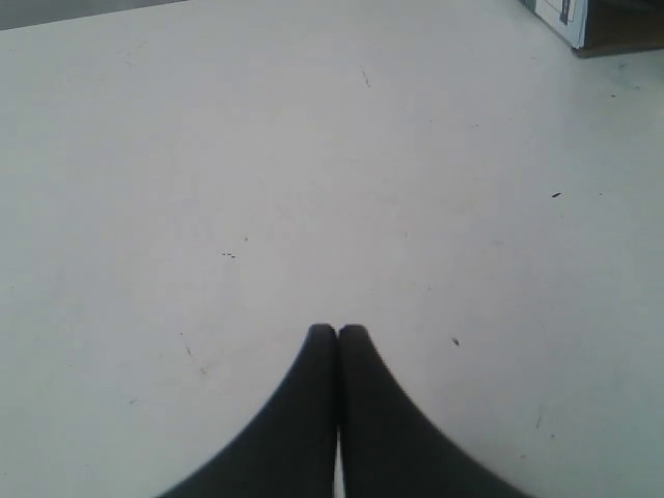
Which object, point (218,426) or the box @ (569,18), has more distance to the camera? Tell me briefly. Of the pair point (218,426) and the box @ (569,18), the one farther out is the box @ (569,18).
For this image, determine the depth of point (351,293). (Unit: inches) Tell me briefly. Measured from the camera, point (351,293) is 11.3 inches away.
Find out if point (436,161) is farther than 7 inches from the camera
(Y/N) Y
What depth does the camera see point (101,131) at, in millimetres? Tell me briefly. In camera coordinates, point (101,131) has a depth of 446 millimetres.
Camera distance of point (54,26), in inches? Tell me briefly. Point (54,26) lies at roughly 24.9 inches from the camera.
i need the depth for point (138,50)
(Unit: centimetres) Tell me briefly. Point (138,50) has a depth from the camera of 55.5 centimetres.
